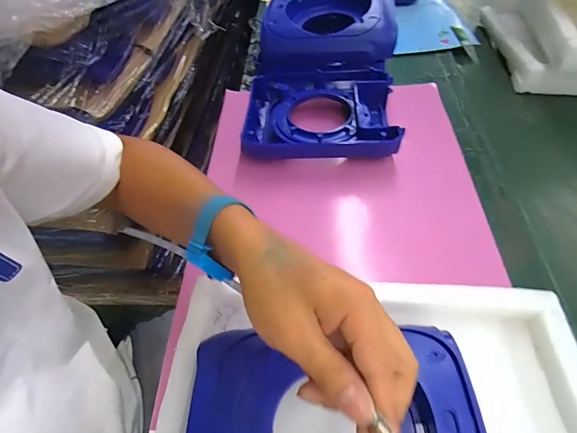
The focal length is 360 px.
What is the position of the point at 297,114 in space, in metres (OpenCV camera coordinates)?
(0.015, -0.177, 0.624)

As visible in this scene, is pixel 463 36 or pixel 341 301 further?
pixel 463 36

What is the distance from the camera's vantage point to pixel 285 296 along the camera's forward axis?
214mm

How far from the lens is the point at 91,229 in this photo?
0.671 m

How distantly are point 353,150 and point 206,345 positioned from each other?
31.1cm

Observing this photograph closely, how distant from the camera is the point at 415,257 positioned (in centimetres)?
47.8

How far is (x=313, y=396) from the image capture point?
22.4cm

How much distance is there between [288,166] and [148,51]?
33.8cm

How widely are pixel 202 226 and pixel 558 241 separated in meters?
0.444

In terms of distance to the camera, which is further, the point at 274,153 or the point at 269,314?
the point at 274,153

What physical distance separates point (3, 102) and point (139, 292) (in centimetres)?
62.3

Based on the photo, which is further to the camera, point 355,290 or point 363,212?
point 363,212

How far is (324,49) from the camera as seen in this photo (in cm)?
59.4

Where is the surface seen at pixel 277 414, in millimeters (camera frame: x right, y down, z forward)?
(-9, 170, 309)

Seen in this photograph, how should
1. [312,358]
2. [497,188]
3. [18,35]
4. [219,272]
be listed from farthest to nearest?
[497,188] > [18,35] > [219,272] > [312,358]

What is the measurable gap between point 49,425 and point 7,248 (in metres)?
0.170

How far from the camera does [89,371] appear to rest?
370mm

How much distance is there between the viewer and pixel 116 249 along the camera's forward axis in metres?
0.727

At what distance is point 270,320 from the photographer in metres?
0.217

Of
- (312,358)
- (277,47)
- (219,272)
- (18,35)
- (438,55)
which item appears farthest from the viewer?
(438,55)

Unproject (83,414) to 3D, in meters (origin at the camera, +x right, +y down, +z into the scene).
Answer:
(-0.198, 0.191, 0.348)

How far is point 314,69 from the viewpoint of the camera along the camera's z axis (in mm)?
589

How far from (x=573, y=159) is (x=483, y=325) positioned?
1.227 ft
